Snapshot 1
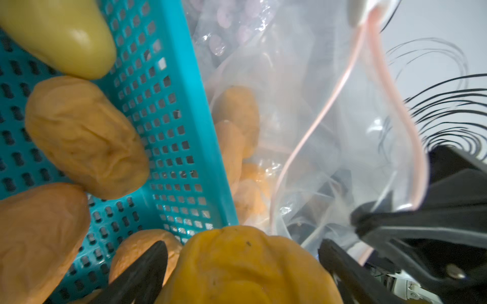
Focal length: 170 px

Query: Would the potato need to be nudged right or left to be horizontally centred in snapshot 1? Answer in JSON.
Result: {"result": "right"}
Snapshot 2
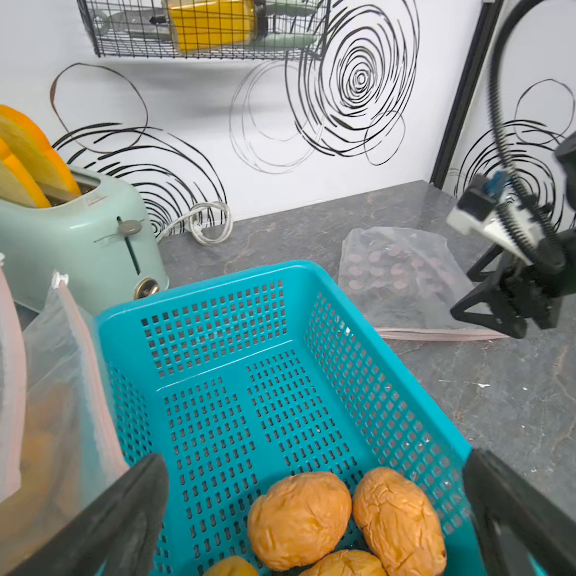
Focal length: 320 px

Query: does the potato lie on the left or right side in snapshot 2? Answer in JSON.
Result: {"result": "right"}
